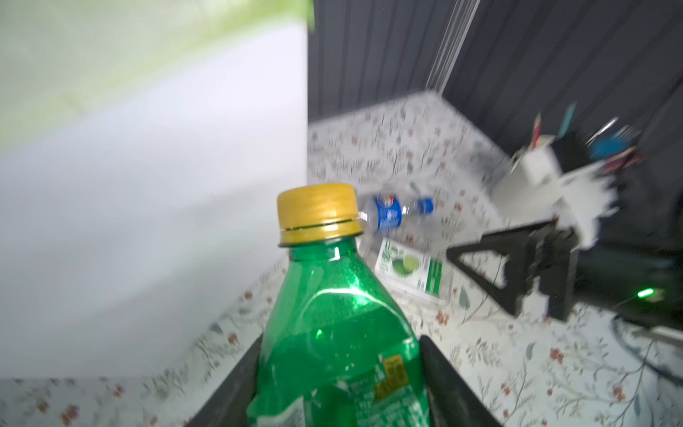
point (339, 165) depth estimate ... 50.1 cm
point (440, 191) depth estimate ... 48.5 cm
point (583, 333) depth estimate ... 35.9 cm
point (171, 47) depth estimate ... 11.5 cm
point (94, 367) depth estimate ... 19.4 cm
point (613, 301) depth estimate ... 18.7 cm
